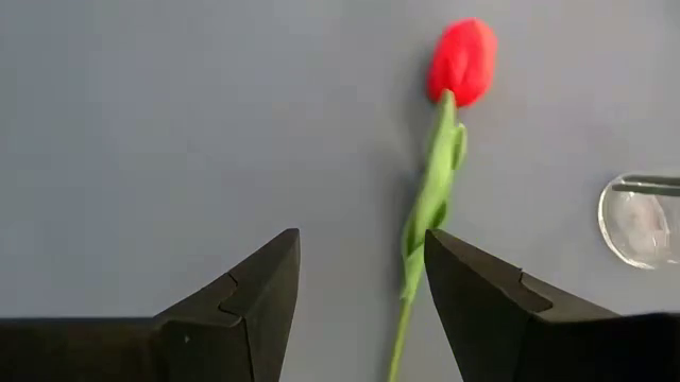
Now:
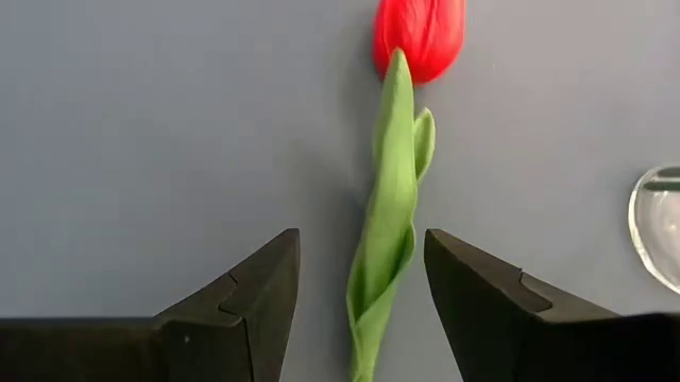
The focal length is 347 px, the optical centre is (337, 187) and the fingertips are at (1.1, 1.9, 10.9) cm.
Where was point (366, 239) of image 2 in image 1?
[415, 211]
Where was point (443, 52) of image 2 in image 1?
[477, 89]
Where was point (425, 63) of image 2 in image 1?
[464, 95]
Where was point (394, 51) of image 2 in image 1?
[444, 90]
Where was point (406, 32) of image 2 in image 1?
[452, 74]
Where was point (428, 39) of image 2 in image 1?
[467, 79]
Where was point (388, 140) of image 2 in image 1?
[435, 146]
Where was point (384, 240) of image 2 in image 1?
[427, 213]
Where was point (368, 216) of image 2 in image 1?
[418, 196]
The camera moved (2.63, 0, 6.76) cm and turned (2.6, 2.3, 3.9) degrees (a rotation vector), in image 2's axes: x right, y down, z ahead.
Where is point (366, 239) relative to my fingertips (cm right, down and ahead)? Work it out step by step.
Match in image 1: (415, 211)
Lens distortion: small
With the camera's turn undone = (415, 211) rotated by (-2.6, -2.3, -3.9) degrees = (403, 222)
Shift in x = 403 - 366 = 37 px
Pixels from centre = 403 - 337 = 66 px
Depth = (focal length × move right - pixels from centre × move ahead) / shift = (347 × 2.63 - 66 × 6.76) / 37 = (912.61 - 446.16) / 37 = 466.45 / 37 = 12.6 cm
Right of the camera = (x - centre x) × depth / focal length = (366 - 337) × 12.6 / 347 = 1.1 cm
Down from the camera = (y - centre y) × depth / focal length = (239 - 187) × 12.6 / 347 = 1.9 cm
Offset = (right, down, depth) - fingertips = (1.1, 1.9, 12.6) - (1.1, 1.9, 10.9) = (0.0, 0.0, 1.7) cm
Between the fingers? no
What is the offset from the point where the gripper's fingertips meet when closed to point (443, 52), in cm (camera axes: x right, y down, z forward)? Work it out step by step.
Match in image 1: (477, 89)
Lens distortion: small
With the camera's turn undone = (477, 89) rotated by (-2.6, -2.3, -3.9) degrees = (453, 99)
Shift in y = 99 - 52 = 47 px
Pixels from centre = 99 - 187 = -88 px
Depth = (focal length × move down - pixels from centre × move ahead) / shift = (347 × 0 - (-88) × 6.76) / 47 = (0 - (-594.88)) / 47 = 594.88 / 47 = 12.7 cm
Right of the camera = (x - centre x) × depth / focal length = (443 - 337) × 12.7 / 347 = 3.9 cm
Down from the camera = (y - centre y) × depth / focal length = (52 - 187) × 12.7 / 347 = -4.9 cm
Offset = (right, down, depth) - fingertips = (3.9, -4.9, 12.7) - (1.1, 1.9, 10.9) = (2.8, -6.8, 1.8) cm
Between the fingers? no
